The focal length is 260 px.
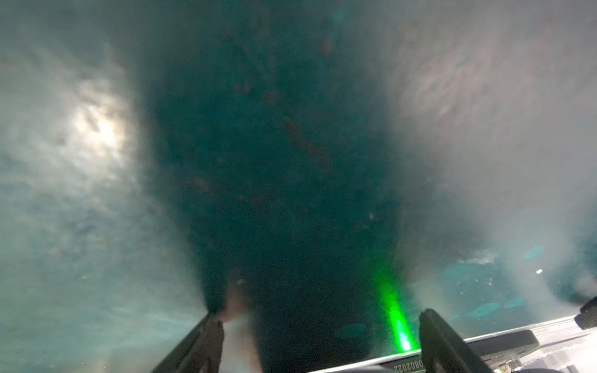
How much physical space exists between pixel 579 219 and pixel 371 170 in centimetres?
8.8

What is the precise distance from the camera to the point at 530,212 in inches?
3.14

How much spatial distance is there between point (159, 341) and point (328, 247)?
0.084 metres

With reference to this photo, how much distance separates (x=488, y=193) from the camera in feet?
0.233

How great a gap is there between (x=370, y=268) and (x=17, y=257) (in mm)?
97

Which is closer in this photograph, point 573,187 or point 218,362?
point 573,187

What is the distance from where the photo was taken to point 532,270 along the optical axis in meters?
0.111

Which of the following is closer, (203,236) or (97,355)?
(203,236)

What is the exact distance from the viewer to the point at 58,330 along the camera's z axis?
0.096 m

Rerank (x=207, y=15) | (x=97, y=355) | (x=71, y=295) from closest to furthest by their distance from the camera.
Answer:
(x=207, y=15)
(x=71, y=295)
(x=97, y=355)

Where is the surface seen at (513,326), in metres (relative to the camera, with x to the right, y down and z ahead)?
(0.148, 0.090, 0.170)

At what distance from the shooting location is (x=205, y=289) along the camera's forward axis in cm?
8.9

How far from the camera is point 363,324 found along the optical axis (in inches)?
5.07

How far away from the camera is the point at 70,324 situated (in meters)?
0.093

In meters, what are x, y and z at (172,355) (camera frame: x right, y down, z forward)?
(-0.036, 0.046, 0.079)

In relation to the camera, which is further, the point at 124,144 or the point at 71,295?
the point at 71,295

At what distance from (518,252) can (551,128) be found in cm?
6.2

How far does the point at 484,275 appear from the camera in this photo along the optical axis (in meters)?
0.108

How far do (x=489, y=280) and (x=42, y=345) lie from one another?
0.178 meters

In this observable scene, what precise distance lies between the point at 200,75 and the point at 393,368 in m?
0.223

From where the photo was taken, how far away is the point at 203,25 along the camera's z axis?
3.8 centimetres

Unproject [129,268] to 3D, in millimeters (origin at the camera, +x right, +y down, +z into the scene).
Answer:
(-47, 21, 77)

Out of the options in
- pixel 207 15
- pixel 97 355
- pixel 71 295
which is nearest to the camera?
pixel 207 15
